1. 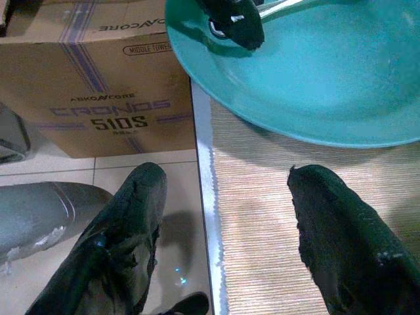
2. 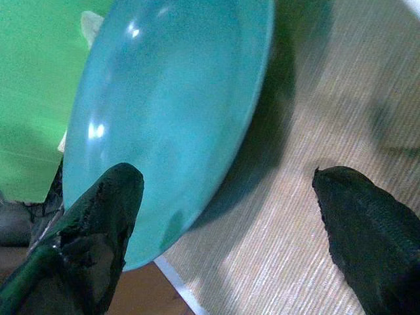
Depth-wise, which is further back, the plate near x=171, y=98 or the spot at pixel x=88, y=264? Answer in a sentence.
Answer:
The plate near x=171, y=98 sits farther back.
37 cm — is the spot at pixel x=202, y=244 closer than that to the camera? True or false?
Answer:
true
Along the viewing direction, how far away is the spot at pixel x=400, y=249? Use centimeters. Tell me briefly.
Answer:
5.8 cm.
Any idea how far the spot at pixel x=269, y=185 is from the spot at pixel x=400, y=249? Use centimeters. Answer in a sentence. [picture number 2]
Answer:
I'd say 7.0 cm.
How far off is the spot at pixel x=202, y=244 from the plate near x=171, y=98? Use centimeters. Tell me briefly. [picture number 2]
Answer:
Just about 9.9 cm.
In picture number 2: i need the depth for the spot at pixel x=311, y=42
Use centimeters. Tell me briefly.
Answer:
Estimated at 12.5 cm.
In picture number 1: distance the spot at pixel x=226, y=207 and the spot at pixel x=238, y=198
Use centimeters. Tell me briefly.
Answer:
Estimated: 1.0 cm.
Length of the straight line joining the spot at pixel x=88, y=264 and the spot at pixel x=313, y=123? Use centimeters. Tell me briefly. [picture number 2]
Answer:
Best guess: 10.1 cm.
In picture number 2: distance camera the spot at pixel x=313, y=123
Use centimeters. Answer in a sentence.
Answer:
That's 11.7 cm.
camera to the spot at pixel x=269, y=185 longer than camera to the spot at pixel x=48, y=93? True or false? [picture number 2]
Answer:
false
